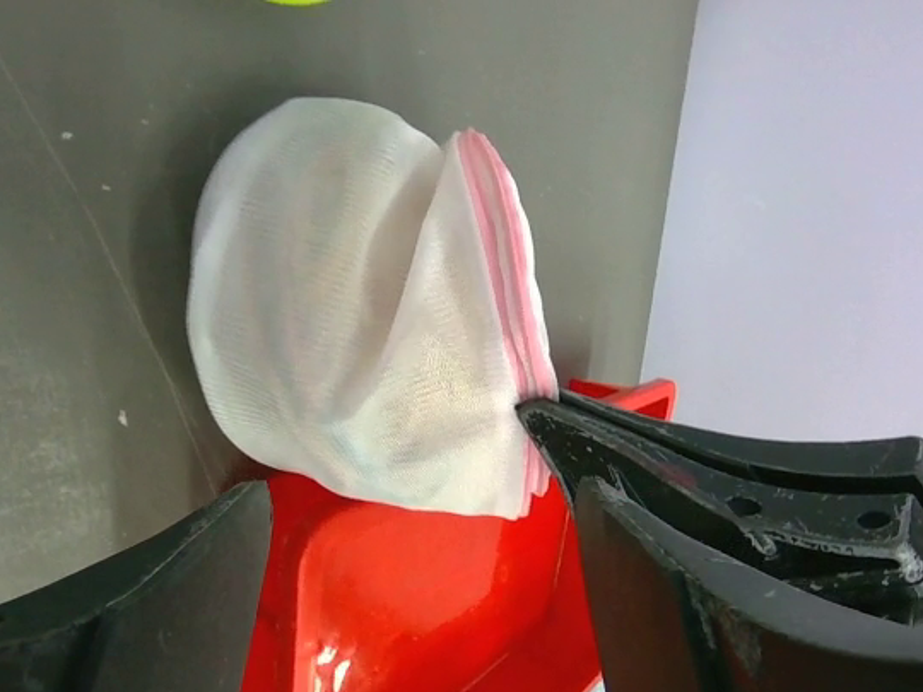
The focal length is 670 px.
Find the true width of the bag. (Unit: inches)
4.9
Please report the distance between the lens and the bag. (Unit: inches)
9.2
